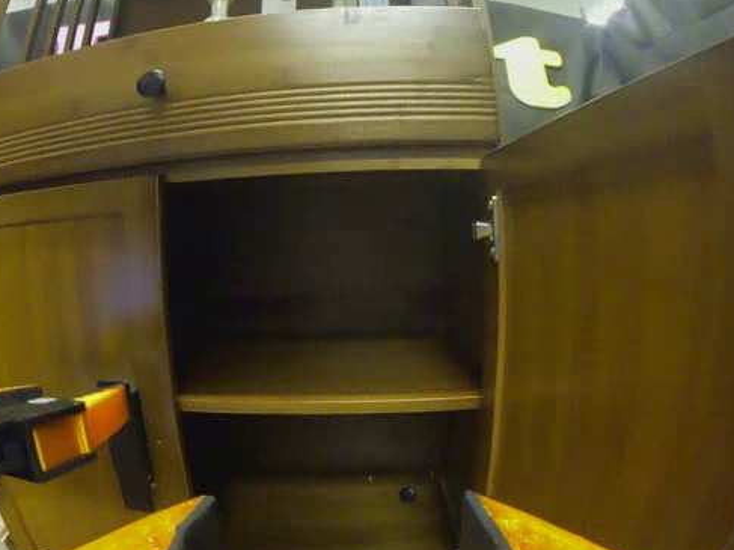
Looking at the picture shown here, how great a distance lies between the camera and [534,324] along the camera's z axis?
30.9 centimetres

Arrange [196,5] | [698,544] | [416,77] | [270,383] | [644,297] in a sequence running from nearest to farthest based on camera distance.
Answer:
[698,544] < [644,297] < [416,77] < [270,383] < [196,5]

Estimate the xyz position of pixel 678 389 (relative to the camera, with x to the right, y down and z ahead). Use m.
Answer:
(0.122, 0.048, 0.155)

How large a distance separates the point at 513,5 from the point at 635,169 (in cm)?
126.1

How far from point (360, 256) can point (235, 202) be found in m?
0.215

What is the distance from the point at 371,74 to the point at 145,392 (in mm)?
361

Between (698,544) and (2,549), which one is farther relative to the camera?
(2,549)

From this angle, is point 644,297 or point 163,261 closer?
point 644,297

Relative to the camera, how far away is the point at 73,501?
0.394 m

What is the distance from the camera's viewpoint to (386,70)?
1.198 ft

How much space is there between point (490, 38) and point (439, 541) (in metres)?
0.653

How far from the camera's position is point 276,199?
0.722 metres

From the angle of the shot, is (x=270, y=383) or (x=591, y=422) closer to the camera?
(x=591, y=422)

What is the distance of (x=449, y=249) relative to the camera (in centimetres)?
61.8

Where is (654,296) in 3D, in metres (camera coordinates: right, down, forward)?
(0.120, 0.008, 0.176)

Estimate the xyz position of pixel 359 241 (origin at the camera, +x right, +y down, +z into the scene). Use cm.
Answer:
(-1.1, -5.8, 74.1)

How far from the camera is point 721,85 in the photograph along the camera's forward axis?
0.120 meters

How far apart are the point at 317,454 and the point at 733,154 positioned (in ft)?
2.576

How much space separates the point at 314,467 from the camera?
0.772 meters

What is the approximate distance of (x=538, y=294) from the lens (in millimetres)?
302

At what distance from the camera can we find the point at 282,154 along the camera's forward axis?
1.228ft

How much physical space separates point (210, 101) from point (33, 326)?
284mm

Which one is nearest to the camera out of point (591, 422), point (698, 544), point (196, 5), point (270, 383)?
point (698, 544)
